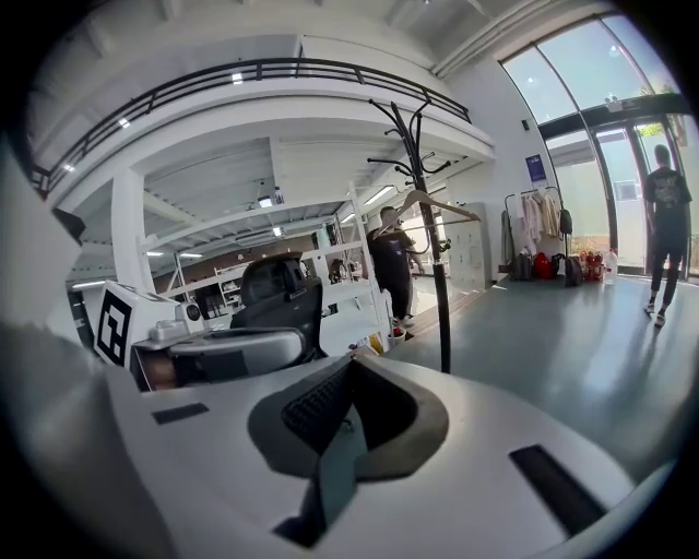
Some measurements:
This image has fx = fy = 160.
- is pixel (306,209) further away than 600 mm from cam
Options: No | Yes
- Yes
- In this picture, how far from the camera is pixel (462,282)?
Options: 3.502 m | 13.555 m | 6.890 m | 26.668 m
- 3.502 m
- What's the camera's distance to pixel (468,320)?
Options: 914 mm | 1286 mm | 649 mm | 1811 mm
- 1811 mm
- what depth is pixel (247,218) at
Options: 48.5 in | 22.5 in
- 48.5 in
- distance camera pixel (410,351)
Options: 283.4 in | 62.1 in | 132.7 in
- 62.1 in
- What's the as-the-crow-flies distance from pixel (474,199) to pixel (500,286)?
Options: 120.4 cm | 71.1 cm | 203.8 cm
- 203.8 cm
